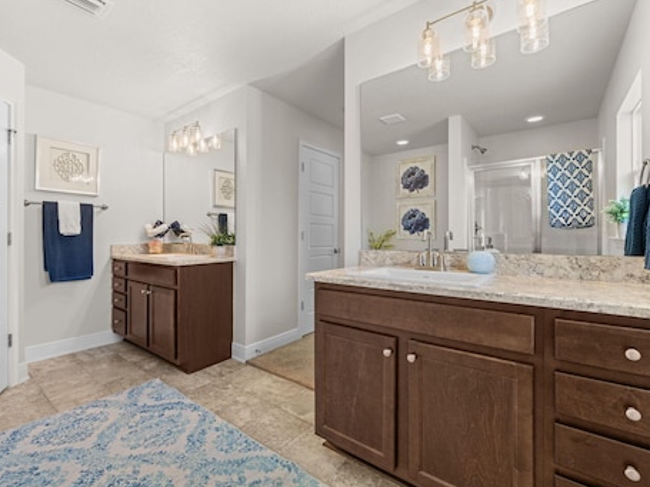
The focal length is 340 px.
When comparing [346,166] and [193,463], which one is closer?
[193,463]

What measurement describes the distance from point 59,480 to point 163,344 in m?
1.30

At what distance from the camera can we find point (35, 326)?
2.85 metres

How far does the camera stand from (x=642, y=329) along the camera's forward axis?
103cm

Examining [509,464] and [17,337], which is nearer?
[509,464]

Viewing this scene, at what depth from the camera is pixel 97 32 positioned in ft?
6.91

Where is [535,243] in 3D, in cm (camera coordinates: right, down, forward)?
(98, -1, 170)

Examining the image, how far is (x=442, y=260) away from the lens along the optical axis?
1.88 metres

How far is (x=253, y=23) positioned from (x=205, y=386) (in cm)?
252

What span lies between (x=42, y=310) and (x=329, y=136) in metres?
3.32

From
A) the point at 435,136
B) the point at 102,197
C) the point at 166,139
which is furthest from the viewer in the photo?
the point at 166,139

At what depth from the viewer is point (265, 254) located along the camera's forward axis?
3162 millimetres

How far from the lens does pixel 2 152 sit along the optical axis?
84.3 inches

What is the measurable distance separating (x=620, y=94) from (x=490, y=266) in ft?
2.88

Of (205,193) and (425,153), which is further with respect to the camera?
(205,193)

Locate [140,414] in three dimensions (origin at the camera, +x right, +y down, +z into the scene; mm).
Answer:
(-1134, 1038, 2040)

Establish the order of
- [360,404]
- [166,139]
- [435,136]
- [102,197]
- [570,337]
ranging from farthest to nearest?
[166,139]
[102,197]
[435,136]
[360,404]
[570,337]

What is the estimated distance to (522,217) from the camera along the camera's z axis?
1.72 metres

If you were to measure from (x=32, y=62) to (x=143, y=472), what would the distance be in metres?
2.95

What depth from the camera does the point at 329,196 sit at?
152 inches

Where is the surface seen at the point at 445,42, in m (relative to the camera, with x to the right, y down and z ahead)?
(0.63, -1.09, 1.85)

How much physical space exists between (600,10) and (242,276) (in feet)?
8.99

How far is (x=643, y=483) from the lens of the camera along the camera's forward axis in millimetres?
1034
